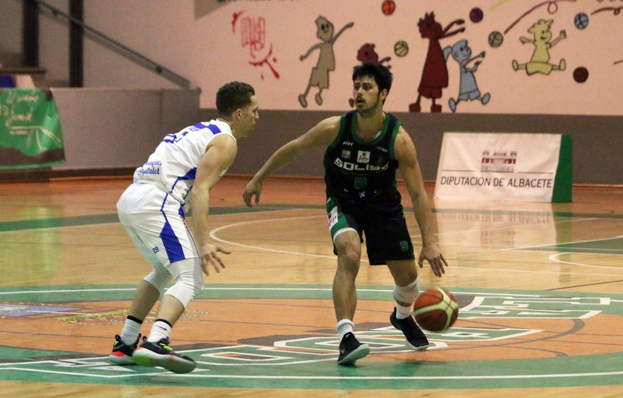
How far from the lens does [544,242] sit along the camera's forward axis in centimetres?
2410

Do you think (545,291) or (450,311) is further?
(545,291)

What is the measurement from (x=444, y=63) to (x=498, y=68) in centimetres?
148

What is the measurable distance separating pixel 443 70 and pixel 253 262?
2138cm

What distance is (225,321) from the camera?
14490mm

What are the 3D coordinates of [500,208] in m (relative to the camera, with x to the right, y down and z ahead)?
(3.11, 0.15, 32.39)

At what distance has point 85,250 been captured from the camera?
2250 centimetres

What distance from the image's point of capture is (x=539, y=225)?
27789 mm

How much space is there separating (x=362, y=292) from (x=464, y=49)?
24493 millimetres

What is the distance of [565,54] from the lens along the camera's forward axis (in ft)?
129

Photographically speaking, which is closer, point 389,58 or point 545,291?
point 545,291

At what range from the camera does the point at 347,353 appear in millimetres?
11493

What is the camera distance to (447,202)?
34.4 meters

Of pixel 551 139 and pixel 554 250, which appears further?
pixel 551 139

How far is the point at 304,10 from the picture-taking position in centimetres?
4478

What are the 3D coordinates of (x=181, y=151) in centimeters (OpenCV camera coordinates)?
(-78, -28, 1184)

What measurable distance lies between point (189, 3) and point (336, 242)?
35.1 metres

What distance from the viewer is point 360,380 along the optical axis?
10.8 meters

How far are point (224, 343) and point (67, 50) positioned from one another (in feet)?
122

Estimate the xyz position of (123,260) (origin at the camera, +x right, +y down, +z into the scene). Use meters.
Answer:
(-2.00, 0.66, 21.04)

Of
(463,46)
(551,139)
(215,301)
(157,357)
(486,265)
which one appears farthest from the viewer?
(463,46)

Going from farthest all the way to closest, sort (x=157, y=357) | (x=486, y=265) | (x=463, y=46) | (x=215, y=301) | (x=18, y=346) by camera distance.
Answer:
1. (x=463, y=46)
2. (x=486, y=265)
3. (x=215, y=301)
4. (x=18, y=346)
5. (x=157, y=357)

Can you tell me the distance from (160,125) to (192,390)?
116ft
